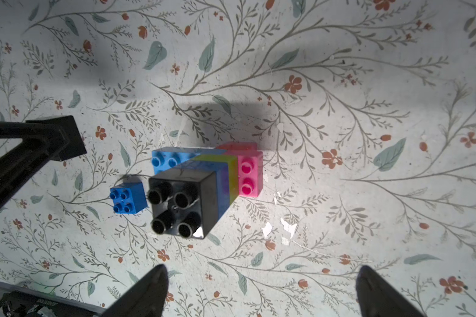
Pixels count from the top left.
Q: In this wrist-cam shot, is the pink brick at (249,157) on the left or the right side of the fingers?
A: To grasp the pink brick at (249,157), the jaws have to slide left.
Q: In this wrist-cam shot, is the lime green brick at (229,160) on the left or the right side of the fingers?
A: To grasp the lime green brick at (229,160), the jaws have to slide left.
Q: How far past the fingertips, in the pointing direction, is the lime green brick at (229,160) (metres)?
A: Counting only the direction the gripper points, the lime green brick at (229,160) is ahead of the jaw tips by 0.070m.
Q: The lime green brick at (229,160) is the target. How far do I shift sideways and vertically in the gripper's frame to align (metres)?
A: To center the lime green brick at (229,160) on the tool axis, the gripper moves 0.027m left and 0.021m up.
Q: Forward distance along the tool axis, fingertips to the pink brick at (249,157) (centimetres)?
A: Looking down the gripper's axis, the fingertips are behind the pink brick at (249,157) by 8.0cm.
